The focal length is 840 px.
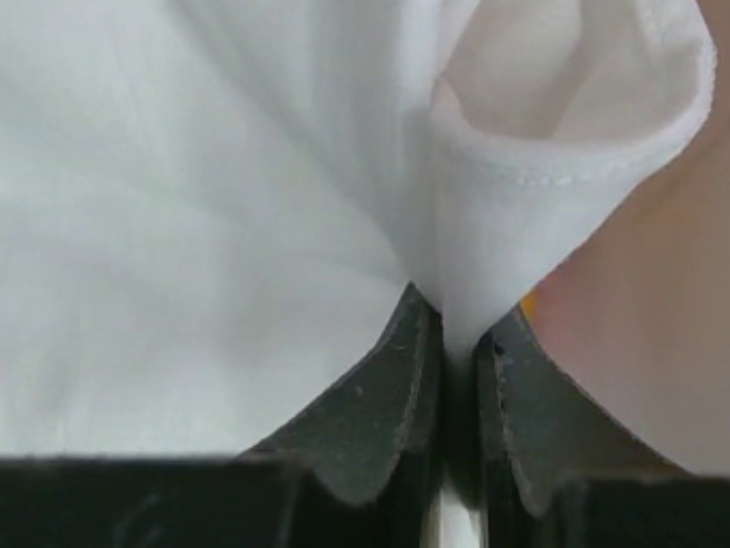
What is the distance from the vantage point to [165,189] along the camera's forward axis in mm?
234

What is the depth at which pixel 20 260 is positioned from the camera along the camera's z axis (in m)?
0.26

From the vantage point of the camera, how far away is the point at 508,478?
7.1 cm

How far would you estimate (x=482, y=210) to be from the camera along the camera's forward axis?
12.1 cm

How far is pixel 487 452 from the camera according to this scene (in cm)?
8.1

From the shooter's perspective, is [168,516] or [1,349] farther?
[1,349]

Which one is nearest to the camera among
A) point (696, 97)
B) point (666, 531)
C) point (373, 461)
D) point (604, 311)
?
point (666, 531)

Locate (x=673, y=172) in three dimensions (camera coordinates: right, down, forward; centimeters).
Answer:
(10.6, -3.5, 27.5)

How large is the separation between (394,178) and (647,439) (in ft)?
0.73

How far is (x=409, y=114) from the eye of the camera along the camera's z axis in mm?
141

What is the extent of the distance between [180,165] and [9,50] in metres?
0.05

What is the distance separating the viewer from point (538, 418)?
0.285ft

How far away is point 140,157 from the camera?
230mm

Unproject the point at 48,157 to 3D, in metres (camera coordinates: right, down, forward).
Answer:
(-0.086, -0.033, 0.243)

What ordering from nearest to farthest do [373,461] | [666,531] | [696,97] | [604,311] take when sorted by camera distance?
1. [666,531]
2. [373,461]
3. [696,97]
4. [604,311]

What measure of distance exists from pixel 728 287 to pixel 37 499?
262 millimetres

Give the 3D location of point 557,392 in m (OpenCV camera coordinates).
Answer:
(0.022, 0.013, 0.093)

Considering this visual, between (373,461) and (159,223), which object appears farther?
(159,223)

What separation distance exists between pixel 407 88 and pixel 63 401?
0.16m

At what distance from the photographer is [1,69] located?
22.6 cm

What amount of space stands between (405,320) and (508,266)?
0.02 m

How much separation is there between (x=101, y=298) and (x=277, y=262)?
2.25 inches
